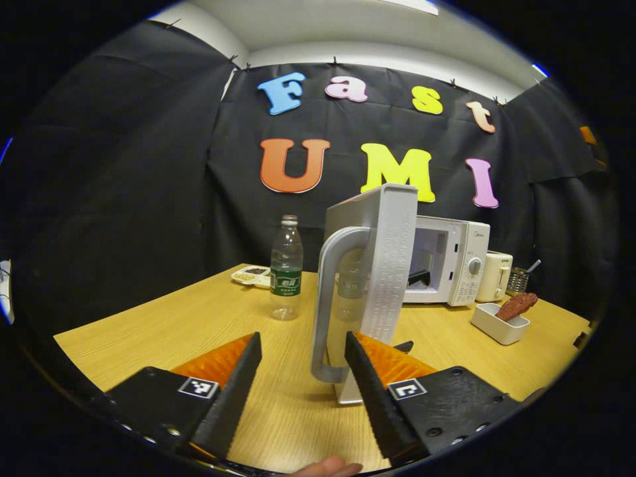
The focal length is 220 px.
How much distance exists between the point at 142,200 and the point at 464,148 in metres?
1.44

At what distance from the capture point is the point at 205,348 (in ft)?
0.79

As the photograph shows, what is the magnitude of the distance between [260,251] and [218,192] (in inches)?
13.76

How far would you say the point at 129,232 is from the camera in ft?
1.76

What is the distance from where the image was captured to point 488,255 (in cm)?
45.0

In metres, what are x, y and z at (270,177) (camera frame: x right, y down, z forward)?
(-0.198, -0.292, 0.847)

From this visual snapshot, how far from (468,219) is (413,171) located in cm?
35.3

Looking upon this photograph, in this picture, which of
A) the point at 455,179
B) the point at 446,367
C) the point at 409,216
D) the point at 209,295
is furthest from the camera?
the point at 455,179

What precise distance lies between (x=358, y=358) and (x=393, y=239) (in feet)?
0.30

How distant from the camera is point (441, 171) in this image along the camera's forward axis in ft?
2.64

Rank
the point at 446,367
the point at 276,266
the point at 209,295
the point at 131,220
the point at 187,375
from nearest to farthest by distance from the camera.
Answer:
the point at 187,375, the point at 446,367, the point at 276,266, the point at 209,295, the point at 131,220

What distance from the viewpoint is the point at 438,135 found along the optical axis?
81.0 cm

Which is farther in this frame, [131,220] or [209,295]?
[131,220]

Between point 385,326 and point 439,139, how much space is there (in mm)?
1065

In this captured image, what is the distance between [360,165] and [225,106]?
761 mm

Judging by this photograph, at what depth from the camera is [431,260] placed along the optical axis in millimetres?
510

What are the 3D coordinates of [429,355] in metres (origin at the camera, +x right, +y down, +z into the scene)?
(0.182, 0.212, 0.257)

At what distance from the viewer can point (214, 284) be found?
1.729 feet

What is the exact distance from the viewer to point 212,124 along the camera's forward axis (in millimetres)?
757

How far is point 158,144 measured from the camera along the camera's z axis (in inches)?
22.40

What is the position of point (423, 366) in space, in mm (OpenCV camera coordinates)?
(58, 77, 84)

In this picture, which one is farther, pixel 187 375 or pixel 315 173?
pixel 315 173

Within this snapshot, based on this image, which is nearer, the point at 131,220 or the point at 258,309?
the point at 258,309
